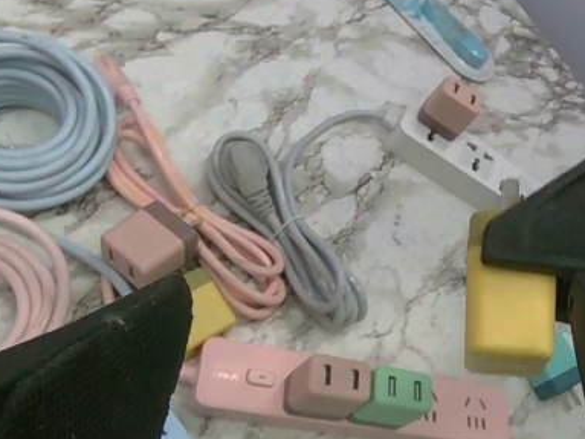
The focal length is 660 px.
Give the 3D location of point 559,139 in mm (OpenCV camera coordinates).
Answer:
(301, -90, 706)

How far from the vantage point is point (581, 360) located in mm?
133

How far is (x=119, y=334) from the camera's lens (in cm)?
11.8

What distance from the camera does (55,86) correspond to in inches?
18.19

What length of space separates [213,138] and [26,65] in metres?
0.14

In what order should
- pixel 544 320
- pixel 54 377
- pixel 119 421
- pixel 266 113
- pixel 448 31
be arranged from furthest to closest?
pixel 448 31 → pixel 266 113 → pixel 544 320 → pixel 119 421 → pixel 54 377

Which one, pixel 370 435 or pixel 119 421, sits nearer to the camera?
pixel 119 421

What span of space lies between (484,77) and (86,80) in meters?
0.43

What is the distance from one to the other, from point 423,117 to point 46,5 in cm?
31.4

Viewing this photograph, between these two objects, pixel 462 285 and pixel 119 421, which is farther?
pixel 462 285

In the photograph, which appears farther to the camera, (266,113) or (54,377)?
(266,113)

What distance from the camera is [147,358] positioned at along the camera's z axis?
0.428ft

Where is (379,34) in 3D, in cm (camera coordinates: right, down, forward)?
(9.1, -19.1, 67.5)

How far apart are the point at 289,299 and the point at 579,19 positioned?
0.57 m

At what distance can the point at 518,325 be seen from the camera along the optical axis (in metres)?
0.18

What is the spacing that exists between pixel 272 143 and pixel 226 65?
3.25 inches

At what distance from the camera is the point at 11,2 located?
1.747 ft

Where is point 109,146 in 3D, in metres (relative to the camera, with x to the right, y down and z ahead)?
(-0.115, -0.048, 0.454)

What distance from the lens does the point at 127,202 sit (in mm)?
484

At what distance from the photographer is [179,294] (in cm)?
14.9

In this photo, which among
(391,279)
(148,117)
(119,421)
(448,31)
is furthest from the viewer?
(448,31)

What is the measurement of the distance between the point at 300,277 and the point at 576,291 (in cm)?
35.3

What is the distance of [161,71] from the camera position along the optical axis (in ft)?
1.81
